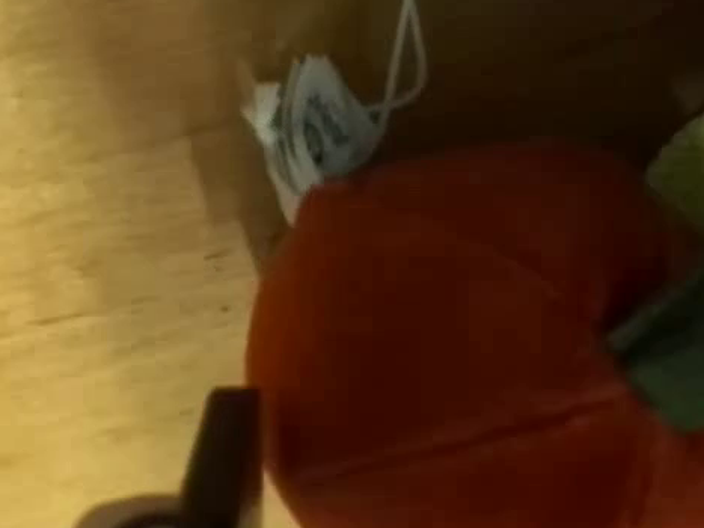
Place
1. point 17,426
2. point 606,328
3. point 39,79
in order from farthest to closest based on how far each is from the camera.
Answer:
point 17,426 → point 39,79 → point 606,328

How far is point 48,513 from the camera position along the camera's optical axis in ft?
0.769

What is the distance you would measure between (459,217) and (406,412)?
0.027m

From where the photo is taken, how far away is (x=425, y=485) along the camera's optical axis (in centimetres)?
14.7

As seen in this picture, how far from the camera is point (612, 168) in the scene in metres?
0.163

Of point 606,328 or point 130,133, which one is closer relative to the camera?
point 606,328

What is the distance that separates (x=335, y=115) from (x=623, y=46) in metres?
0.049

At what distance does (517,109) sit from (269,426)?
7.1 centimetres

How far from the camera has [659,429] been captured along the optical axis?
0.466ft

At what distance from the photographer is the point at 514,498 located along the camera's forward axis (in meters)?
0.144

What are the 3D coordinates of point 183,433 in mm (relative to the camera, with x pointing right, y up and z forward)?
(-34, -35, 224)

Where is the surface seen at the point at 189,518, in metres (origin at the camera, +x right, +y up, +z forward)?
(-0.018, -0.027, 0.119)

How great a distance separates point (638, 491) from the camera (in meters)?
0.142

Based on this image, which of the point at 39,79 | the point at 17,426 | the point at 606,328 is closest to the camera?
the point at 606,328

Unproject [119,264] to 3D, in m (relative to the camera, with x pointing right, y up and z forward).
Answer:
(-0.043, 0.000, 0.202)

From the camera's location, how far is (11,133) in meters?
0.188

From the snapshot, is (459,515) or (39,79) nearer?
(459,515)

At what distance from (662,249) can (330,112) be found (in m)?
0.060

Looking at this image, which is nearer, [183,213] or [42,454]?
[183,213]

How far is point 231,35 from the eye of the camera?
0.180 m

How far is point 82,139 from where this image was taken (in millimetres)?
189

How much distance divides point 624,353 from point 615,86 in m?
0.063
